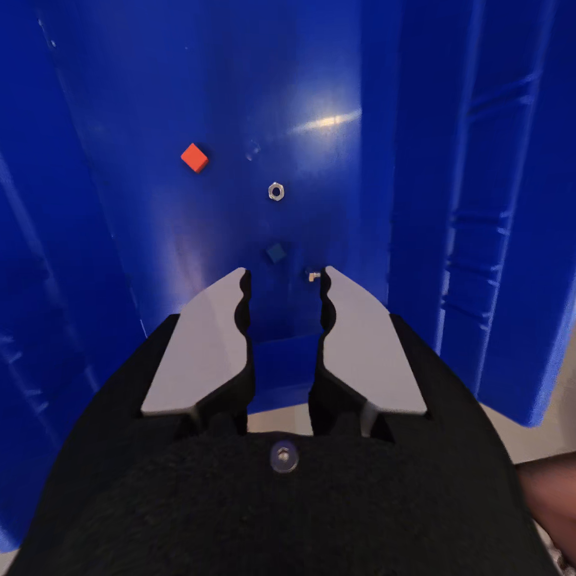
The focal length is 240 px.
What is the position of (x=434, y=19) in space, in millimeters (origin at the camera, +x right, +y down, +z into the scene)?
(71, -130, 117)

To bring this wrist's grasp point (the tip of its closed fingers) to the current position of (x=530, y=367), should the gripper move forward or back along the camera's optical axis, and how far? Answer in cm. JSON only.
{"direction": "back", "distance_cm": 4.0}

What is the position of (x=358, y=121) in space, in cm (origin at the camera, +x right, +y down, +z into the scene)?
(4.3, -10.3, 14.9)

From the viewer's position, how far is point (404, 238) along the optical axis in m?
0.161

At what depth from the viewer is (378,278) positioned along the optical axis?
0.185 metres

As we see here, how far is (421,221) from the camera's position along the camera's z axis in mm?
145

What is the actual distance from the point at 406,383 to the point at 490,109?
0.118m

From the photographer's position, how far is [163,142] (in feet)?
0.450

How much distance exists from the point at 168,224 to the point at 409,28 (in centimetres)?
17.4

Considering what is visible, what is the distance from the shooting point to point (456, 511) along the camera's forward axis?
0.137ft

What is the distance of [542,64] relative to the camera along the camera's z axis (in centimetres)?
8.3

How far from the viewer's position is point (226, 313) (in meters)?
0.092

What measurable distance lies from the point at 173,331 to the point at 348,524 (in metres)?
0.071

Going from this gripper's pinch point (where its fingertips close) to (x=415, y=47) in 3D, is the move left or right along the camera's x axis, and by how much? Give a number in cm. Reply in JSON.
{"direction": "right", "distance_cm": 7.0}

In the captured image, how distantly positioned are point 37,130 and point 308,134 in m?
0.132

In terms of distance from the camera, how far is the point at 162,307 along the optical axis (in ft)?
0.547

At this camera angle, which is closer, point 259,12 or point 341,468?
point 341,468

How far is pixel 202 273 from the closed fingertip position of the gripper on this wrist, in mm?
60

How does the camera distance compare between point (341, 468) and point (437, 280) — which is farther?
point (437, 280)

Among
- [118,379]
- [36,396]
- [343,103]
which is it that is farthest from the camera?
[343,103]

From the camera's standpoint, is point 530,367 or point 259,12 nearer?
point 530,367

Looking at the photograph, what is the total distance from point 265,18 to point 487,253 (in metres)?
0.164

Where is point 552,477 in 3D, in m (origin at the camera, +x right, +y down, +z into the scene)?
(0.385, 0.276, 0.352)

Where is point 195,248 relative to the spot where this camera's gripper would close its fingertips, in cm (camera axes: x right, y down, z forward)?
(-5.9, -1.6, 1.5)

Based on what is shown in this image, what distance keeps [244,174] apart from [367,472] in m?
0.153

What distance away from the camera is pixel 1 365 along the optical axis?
85 millimetres

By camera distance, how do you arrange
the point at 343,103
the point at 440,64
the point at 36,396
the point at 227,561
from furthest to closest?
1. the point at 343,103
2. the point at 440,64
3. the point at 36,396
4. the point at 227,561
